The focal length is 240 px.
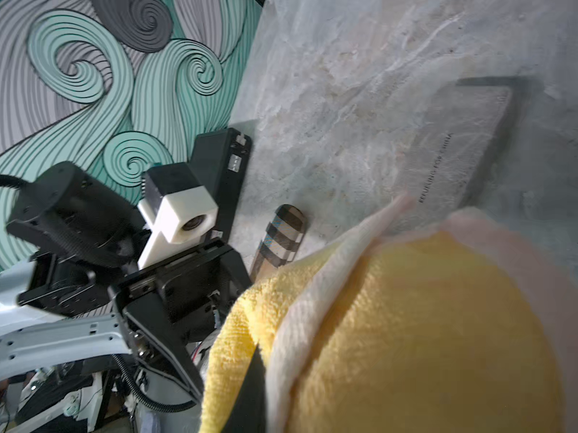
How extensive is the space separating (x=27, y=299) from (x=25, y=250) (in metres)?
0.426

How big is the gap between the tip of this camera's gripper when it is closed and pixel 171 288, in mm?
146

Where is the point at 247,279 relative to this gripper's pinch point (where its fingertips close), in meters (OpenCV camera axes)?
(-0.041, 0.005, 0.130)

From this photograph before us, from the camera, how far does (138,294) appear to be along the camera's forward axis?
193 millimetres

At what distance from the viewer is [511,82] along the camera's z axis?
24.3 centimetres

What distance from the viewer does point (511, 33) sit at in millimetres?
252

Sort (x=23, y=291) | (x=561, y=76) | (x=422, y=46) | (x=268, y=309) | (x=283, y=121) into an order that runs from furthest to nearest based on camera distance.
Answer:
(x=283, y=121)
(x=422, y=46)
(x=23, y=291)
(x=561, y=76)
(x=268, y=309)

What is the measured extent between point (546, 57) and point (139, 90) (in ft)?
2.414

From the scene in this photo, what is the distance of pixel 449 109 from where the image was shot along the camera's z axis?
24.7 cm

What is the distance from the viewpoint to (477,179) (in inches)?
8.95

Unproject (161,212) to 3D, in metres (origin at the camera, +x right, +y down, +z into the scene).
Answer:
(-0.087, -0.002, 0.163)

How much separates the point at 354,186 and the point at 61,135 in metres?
0.651

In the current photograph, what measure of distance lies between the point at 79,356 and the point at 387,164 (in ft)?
1.685

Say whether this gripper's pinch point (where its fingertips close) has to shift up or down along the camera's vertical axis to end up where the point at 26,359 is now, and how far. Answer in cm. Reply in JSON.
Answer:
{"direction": "down", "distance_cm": 13.1}

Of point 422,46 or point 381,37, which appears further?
point 381,37

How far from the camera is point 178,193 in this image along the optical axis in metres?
0.161

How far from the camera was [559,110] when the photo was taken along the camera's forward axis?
21.4cm

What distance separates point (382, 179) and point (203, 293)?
249 millimetres

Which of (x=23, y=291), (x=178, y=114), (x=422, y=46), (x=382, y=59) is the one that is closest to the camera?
(x=23, y=291)

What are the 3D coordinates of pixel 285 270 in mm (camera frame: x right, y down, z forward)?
(-1, 19, 92)

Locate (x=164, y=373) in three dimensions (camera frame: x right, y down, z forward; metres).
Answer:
(-0.095, 0.112, 0.184)

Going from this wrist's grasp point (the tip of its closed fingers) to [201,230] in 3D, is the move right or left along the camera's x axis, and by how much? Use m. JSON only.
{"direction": "left", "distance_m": 0.068}

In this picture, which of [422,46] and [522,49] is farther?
[422,46]

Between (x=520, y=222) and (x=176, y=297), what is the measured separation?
30.5 centimetres

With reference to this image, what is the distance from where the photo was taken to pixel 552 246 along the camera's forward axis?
0.200 meters

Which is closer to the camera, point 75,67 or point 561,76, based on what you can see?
point 561,76

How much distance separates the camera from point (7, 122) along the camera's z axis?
47.9 cm
